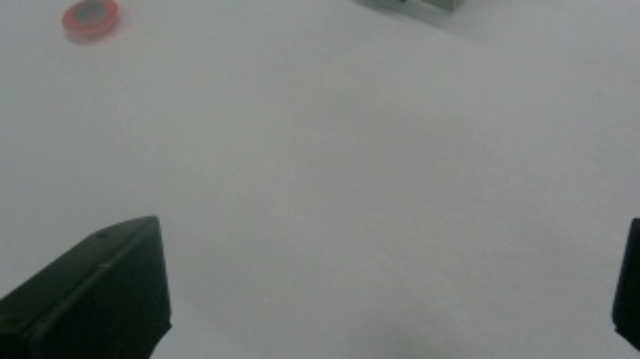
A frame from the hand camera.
**Question:** If I'm looking through this camera, how far away is the disc at pixel (89, 17), in millimeters? A rough figure will do.
**Answer:** 238 mm

**Question:** Hey, how wide's the disc at pixel (89, 17), in millimeters? A rough figure will do.
**Answer:** 30 mm

